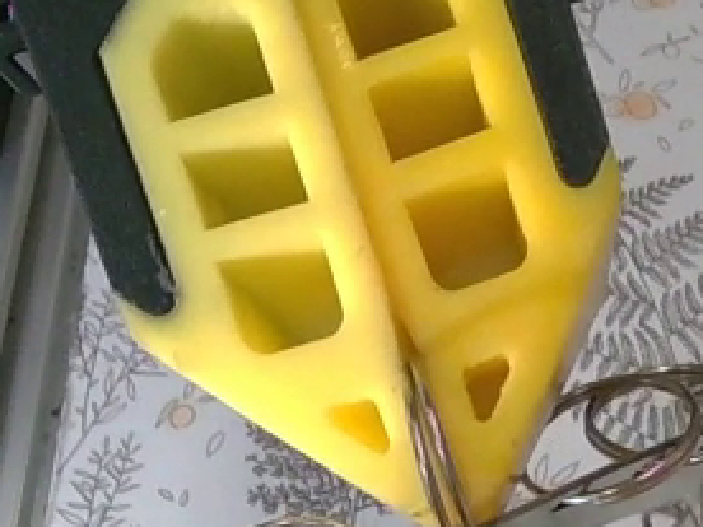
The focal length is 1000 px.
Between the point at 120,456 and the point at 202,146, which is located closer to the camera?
the point at 202,146

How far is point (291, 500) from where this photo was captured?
0.291 metres

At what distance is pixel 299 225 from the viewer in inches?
3.81

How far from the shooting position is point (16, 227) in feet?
1.176

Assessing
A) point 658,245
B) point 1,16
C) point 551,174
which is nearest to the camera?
point 551,174

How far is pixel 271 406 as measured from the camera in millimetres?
98

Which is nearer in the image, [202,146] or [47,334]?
[202,146]

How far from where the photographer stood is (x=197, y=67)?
0.102m

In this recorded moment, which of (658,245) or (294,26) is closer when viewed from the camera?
(294,26)

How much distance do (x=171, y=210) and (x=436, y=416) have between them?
32mm

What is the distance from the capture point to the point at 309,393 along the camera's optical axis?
97 millimetres

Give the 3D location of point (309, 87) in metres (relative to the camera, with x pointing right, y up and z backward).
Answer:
(-0.004, 0.017, -0.096)

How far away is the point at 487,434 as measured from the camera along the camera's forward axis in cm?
9.7

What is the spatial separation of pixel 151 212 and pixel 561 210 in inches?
1.56

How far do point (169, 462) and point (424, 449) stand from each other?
21.9 centimetres

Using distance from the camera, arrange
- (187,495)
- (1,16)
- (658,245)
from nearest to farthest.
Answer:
(1,16) < (187,495) < (658,245)

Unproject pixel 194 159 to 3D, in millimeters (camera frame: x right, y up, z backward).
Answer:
(-15, 10, -99)

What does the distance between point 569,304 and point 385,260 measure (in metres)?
0.018

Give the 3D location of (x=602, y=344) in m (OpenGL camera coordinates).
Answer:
(0.079, -0.026, -0.305)

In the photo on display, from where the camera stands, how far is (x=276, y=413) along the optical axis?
0.098m

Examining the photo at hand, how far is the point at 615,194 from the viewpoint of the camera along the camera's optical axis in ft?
0.318

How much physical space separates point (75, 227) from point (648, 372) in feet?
0.667

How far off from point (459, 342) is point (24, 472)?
245 millimetres
